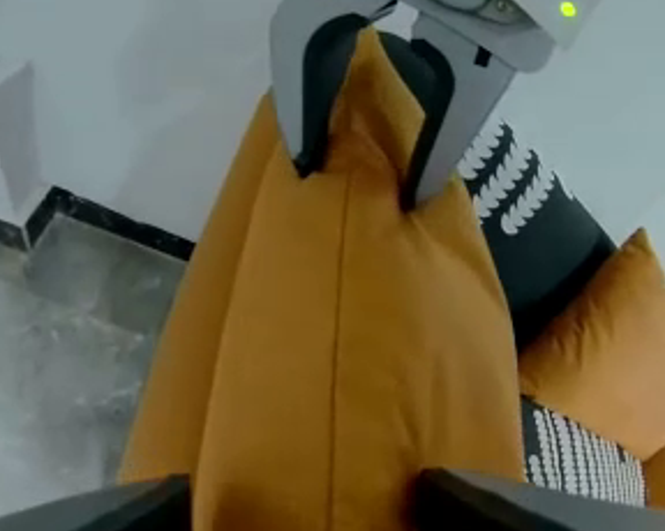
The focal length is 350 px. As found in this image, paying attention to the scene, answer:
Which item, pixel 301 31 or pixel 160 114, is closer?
pixel 301 31

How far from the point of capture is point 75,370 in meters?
0.561

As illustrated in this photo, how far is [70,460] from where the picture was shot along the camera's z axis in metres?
0.469

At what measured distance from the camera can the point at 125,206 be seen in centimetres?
67.4

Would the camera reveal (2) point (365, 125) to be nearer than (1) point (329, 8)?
No

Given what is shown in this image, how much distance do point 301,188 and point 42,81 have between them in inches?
23.84

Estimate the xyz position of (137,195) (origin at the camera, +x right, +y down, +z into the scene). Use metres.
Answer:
(-0.393, -0.152, 0.650)

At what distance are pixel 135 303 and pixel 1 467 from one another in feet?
1.407

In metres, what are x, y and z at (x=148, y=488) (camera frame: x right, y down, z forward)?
(-0.039, 0.047, 0.059)

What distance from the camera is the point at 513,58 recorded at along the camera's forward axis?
0.138 metres

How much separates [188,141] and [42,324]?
47.5 centimetres

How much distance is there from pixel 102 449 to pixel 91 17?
0.716 m

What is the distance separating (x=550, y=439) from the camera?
0.677 meters

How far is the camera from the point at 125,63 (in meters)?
0.448

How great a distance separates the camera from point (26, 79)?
1.440 ft

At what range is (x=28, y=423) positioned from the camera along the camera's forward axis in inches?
18.21

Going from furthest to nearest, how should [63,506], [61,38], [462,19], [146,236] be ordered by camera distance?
[146,236] > [61,38] > [462,19] > [63,506]

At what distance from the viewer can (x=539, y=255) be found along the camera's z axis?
57.7 centimetres

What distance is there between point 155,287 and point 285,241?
69.7 centimetres

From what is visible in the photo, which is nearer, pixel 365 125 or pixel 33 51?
pixel 365 125

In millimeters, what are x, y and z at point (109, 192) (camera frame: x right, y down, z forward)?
(-458, -163, 646)

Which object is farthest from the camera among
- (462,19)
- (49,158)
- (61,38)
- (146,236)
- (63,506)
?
(146,236)

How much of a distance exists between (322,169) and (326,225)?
0.161ft
